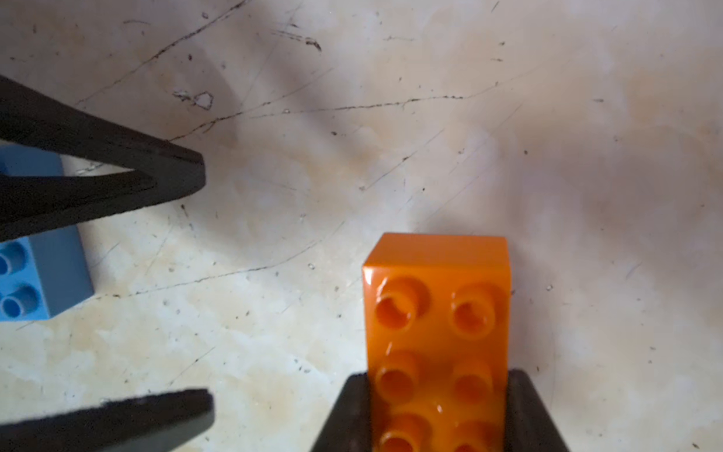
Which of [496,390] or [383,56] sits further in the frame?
[383,56]

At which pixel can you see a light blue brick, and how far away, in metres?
[21,277], 0.180 metres

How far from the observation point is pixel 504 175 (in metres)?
0.14

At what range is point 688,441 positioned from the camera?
15.1 cm

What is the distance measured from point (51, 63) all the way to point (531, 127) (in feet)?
0.62

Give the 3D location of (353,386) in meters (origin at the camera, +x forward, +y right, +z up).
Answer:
(0.091, -0.001, -0.032)

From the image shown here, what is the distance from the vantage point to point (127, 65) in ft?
0.54

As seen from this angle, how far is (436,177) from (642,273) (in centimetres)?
8.7

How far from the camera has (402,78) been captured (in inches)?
5.55

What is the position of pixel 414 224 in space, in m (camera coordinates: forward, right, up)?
(0.155, 0.022, 0.001)

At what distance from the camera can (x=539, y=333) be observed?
0.15 m

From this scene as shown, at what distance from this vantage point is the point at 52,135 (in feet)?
0.41

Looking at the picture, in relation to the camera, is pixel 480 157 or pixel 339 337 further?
pixel 339 337

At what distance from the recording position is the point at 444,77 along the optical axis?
5.39 inches

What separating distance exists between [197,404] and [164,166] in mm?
72

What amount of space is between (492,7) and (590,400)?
0.15 meters

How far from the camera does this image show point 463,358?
0.275ft

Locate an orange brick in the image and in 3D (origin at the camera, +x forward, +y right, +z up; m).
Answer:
[437, 318], at (0.084, 0.017, -0.018)

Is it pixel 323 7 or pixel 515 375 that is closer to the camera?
pixel 515 375
